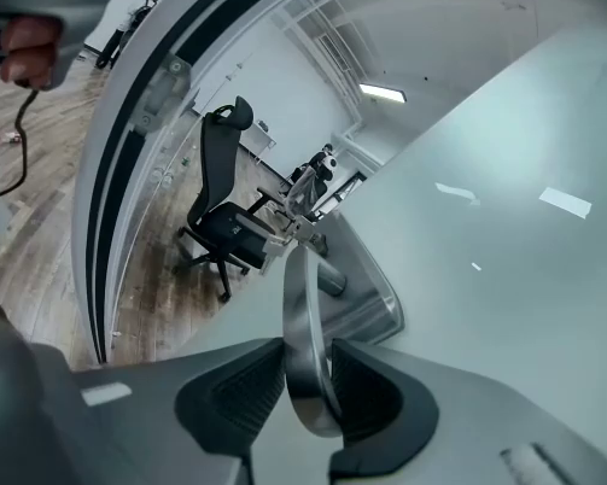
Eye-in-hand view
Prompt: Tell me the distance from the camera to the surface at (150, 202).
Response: 1.28m

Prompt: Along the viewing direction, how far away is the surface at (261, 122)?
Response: 3.58m

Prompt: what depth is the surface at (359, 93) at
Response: 3.47m

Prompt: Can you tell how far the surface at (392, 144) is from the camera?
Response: 3.30m

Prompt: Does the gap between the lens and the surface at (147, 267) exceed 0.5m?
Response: yep

